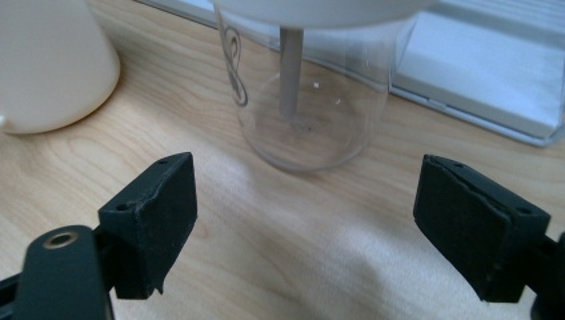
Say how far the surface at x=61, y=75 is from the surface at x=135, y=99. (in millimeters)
38
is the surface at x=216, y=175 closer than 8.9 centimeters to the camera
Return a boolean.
False
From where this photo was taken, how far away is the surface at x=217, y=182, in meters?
0.147
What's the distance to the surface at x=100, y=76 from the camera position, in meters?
0.172
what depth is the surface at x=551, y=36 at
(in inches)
7.3
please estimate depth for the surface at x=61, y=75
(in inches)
6.2
